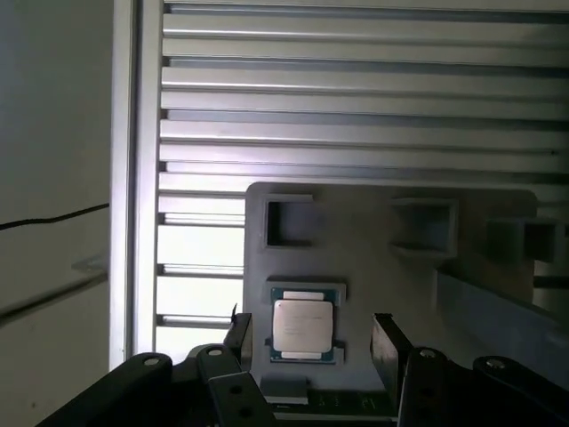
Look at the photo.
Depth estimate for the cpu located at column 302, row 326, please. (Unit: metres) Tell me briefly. About 0.249 metres.
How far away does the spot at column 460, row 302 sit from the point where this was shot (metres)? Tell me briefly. Roughly 0.222 metres.
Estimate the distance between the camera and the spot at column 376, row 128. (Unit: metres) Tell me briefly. Approximately 0.265 metres.
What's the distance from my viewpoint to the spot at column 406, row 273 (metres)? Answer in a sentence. Its depth is about 0.261 metres.
